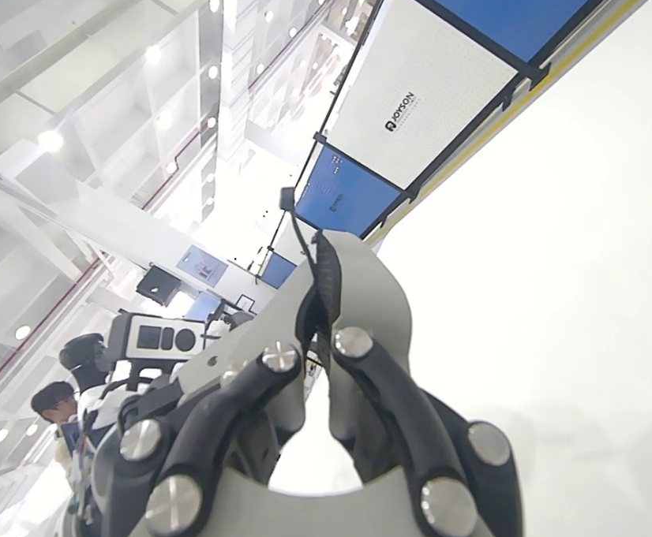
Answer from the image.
Distance of pixel 588,243 relative to pixel 52,124? In m, please. Answer in a sentence.
The real-world distance between pixel 52,124 and pixel 588,243 is approximately 4.57 metres.
Can you tell how far pixel 588,243 is from the camera? In m, please. Answer in a sentence.
Seen from the camera, pixel 588,243 lies at a depth of 0.24 metres.
Estimate the camera's range to pixel 211,128. In m, please. Answer in a sentence.
Pixel 211,128 is at a depth of 6.05 metres.
Range to pixel 438,90? In m, please. Answer in a sentence.
The distance from the camera to pixel 438,90 comes out to 2.38 metres.
Would pixel 353,434 be farther from the viewpoint than pixel 187,264? Yes or no?
No
Pixel 592,232 closer than pixel 52,124? Yes or no?
Yes
what's the real distance pixel 187,264 to pixel 592,232
In m, please. Answer in a sentence.
Measured point to point, pixel 187,264 and pixel 592,232 are 4.55 metres apart.
